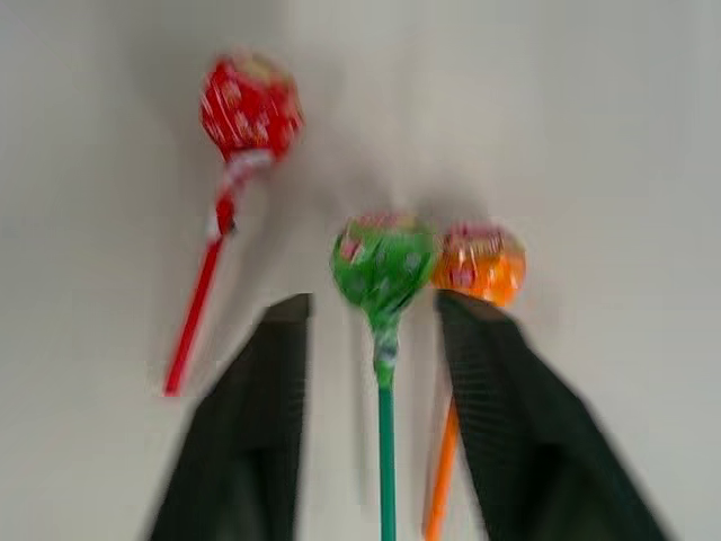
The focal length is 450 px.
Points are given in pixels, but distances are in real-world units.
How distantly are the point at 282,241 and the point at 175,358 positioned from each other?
0.046 m

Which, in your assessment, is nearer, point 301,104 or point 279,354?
point 279,354

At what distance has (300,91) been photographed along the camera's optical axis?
0.468ft

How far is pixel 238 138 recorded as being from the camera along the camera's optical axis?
0.125m

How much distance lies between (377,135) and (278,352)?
0.302 feet

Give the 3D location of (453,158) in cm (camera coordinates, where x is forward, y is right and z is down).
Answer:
(14.6, 3.3, -3.7)

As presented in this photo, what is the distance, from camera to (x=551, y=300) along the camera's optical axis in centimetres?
13.7

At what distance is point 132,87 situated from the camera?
0.444ft

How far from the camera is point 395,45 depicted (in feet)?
0.489

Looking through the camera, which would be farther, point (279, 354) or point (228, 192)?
point (228, 192)

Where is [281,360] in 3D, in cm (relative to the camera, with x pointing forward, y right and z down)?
(7.4, -1.2, 1.5)

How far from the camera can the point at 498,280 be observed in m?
0.130

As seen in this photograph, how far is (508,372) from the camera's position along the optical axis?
69mm

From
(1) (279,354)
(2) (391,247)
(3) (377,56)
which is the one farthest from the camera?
(3) (377,56)

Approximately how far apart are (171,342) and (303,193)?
5.9 centimetres

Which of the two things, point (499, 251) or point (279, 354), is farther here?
point (499, 251)

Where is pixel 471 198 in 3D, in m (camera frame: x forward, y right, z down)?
(0.144, 0.038, -0.023)

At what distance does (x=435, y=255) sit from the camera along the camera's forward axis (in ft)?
0.370

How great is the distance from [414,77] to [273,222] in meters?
0.069

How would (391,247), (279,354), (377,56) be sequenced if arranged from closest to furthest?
(279,354), (391,247), (377,56)

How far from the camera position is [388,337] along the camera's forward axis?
0.114 metres

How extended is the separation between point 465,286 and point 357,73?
7.8 centimetres
